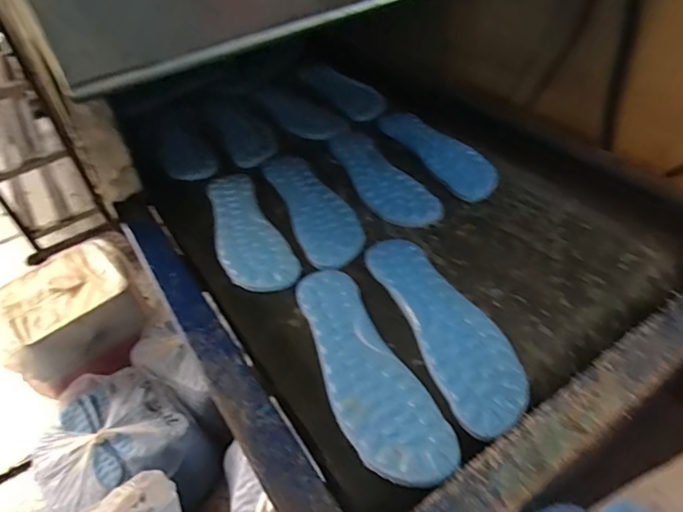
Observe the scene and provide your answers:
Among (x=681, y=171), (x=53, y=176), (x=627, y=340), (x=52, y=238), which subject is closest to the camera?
(x=627, y=340)

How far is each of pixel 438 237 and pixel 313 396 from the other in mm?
252

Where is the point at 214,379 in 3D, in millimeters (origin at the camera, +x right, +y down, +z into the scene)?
(-119, 116, 455)

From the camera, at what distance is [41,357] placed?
1030 mm

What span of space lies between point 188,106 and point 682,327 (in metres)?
0.804

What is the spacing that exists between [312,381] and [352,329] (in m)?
0.069

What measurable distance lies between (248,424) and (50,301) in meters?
0.868

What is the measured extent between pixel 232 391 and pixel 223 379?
0.059 ft

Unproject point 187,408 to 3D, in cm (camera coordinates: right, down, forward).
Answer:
(-31.9, 31.5, 100.4)

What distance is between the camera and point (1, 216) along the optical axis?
1866 millimetres

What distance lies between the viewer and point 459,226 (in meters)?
0.593

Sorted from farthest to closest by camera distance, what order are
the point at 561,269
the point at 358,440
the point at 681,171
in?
the point at 681,171, the point at 561,269, the point at 358,440

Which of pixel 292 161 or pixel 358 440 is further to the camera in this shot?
pixel 292 161

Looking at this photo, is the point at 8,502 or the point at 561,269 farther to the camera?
the point at 8,502

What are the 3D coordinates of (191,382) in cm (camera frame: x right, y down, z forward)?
(-32.4, 27.4, 104.8)

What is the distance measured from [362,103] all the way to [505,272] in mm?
439

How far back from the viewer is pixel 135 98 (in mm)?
779

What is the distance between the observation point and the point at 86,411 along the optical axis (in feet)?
3.197

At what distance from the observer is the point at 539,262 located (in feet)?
1.763

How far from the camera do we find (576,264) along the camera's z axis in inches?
20.98

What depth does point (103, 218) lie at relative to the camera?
1.623m

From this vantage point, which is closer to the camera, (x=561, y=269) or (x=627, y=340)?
(x=627, y=340)

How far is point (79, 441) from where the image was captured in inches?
37.14
